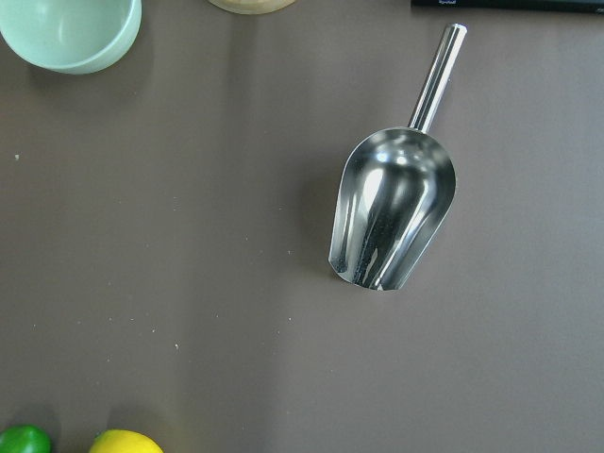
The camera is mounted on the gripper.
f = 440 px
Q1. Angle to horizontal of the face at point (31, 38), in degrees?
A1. 60°.

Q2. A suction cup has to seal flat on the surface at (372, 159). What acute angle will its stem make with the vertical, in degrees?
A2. 31°.

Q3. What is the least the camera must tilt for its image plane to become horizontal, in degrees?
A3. 6°.

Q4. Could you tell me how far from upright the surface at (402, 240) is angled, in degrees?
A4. 85°.

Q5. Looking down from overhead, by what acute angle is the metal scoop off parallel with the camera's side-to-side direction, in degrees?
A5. 75°.

